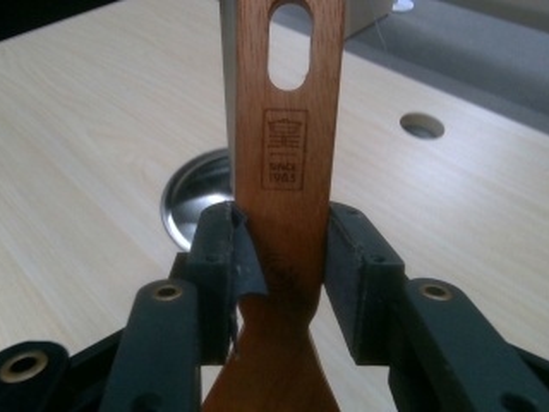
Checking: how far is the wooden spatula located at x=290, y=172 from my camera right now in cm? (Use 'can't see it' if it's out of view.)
Around 8.9 centimeters.
